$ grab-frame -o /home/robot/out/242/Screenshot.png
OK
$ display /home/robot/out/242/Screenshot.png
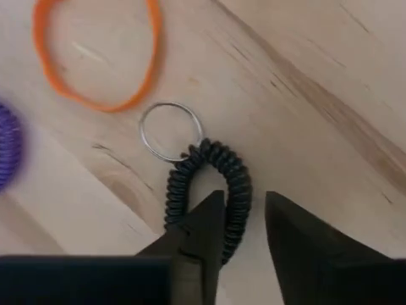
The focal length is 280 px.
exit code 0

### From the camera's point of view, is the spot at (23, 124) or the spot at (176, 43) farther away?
The spot at (23, 124)

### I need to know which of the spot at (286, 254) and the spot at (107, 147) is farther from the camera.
The spot at (107, 147)

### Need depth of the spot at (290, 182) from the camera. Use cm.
10.6 cm

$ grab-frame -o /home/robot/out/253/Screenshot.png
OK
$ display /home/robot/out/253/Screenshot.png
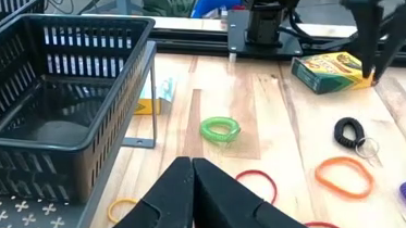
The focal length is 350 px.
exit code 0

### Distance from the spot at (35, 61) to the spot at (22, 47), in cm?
1.7 cm

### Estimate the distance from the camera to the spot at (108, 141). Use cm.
20.4 cm

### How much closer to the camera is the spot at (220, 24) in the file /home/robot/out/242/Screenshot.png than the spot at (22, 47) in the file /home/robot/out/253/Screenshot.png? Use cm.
16.5 cm

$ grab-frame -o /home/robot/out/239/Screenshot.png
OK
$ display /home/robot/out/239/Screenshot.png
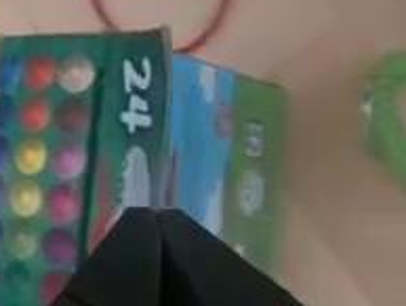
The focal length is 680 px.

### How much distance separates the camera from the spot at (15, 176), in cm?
13.1 cm

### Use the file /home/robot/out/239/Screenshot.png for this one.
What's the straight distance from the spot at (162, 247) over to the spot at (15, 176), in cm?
5.3 cm

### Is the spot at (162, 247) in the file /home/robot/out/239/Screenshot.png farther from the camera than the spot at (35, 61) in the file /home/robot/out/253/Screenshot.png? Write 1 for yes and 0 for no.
0

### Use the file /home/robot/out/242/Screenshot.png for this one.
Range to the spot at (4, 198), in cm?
14.5 cm

